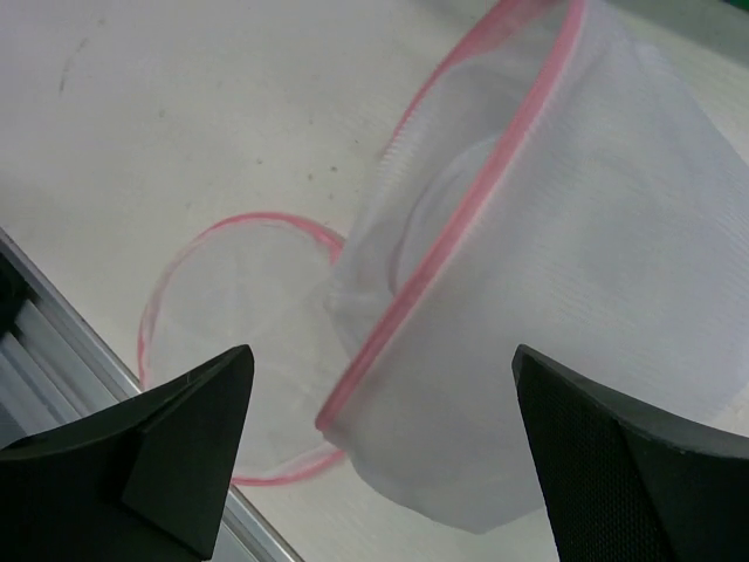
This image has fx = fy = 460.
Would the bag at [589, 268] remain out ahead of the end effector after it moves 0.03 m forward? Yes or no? Yes.
